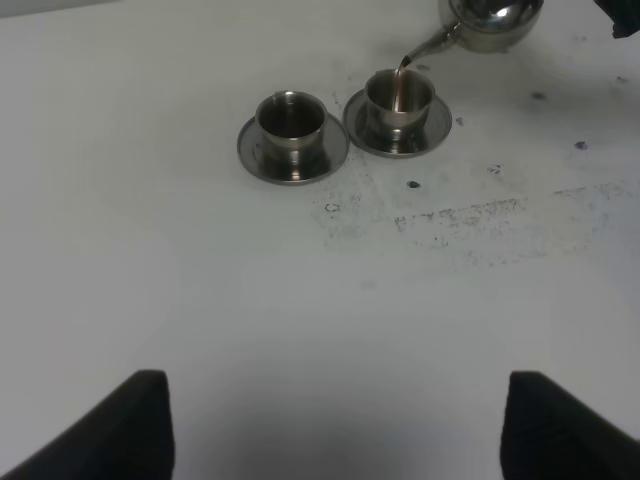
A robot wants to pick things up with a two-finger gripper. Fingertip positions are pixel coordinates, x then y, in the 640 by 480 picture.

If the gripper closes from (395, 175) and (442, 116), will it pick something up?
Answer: No

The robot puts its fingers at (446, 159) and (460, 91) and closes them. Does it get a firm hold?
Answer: No

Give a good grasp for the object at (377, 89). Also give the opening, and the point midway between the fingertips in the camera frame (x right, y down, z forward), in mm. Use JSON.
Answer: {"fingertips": [[346, 115], [437, 140]], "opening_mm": 84, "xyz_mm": [64, -79, 432]}

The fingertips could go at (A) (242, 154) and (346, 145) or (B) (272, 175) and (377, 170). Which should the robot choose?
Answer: A

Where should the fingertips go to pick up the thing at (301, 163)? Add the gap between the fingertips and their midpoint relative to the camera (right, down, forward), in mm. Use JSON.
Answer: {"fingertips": [[245, 120], [343, 130]], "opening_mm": 89, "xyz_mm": [-22, -83, 439]}

